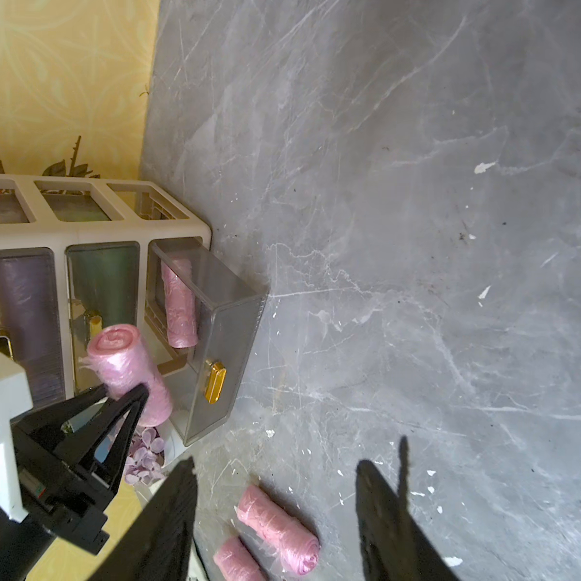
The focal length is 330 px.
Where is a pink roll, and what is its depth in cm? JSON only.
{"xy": [123, 366], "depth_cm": 24.8}
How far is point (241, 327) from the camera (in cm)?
32.9
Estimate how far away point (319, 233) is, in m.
0.277
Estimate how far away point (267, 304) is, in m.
0.341
